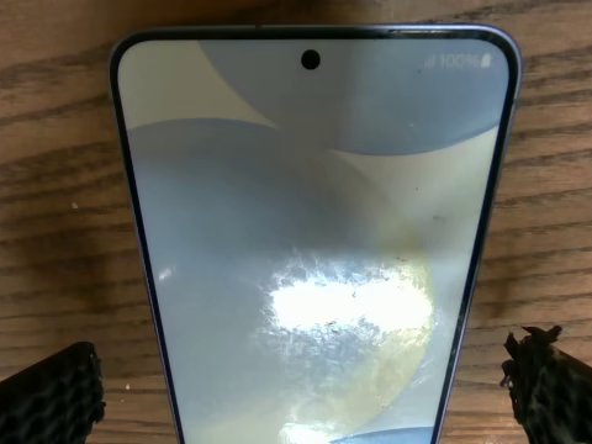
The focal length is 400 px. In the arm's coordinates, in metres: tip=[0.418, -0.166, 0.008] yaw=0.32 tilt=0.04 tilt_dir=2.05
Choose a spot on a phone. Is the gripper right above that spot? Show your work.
Phone: pixel (313, 248)
Spot straight below the gripper: (292, 348)
Offset right in the image ≈ 0.004 m
Offset up in the image ≈ 0.028 m
Image right, in the arm's axes = (cos(yaw), sin(yaw)) = (cos(0.32), sin(0.32)) = (0.949, 0.315)
Image up, in the arm's axes = (-sin(yaw), cos(yaw)) = (-0.315, 0.949)
Move = offset right * image right + offset up * image up = 0.004 * (0.949, 0.315) + 0.028 * (-0.315, 0.949) = (-0.005, 0.028) m
Goal = tip + move = (0.418, -0.166) + (-0.005, 0.028) = (0.413, -0.138) m
Distance to move = sqrt((-0.005)^2 + 0.028^2) = 0.028 m
Lined up (within 0.02 m)? 0.028 >= 0.02, so no
